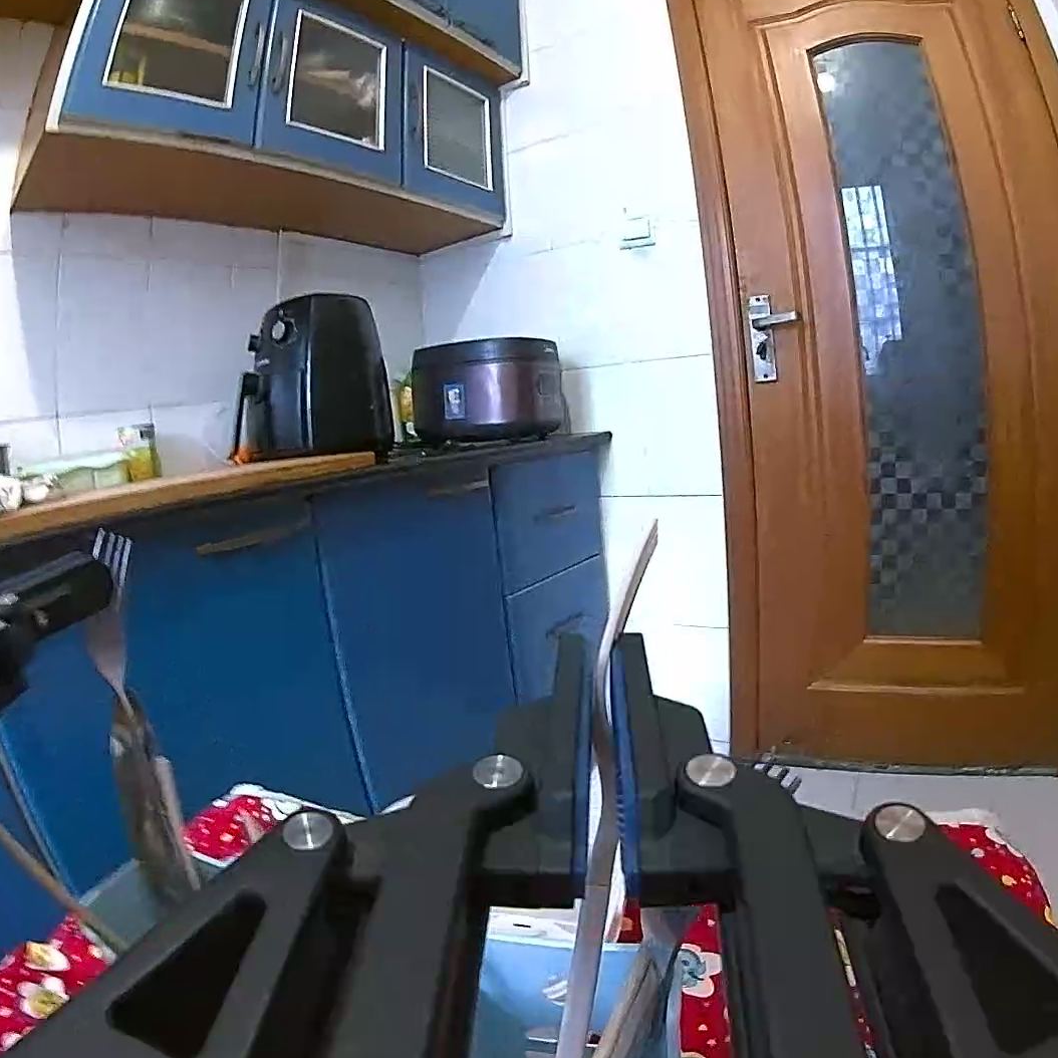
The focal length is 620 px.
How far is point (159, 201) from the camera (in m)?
0.821
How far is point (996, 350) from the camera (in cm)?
98.5
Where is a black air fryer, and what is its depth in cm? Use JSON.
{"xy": [311, 393], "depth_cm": 89.5}
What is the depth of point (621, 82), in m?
1.236
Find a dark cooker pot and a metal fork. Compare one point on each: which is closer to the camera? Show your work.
Dark cooker pot: pixel (490, 389), depth: about 116.8 cm
Metal fork: pixel (104, 629), depth: about 16.1 cm
Depths: 16.1 < 116.8
Answer: metal fork
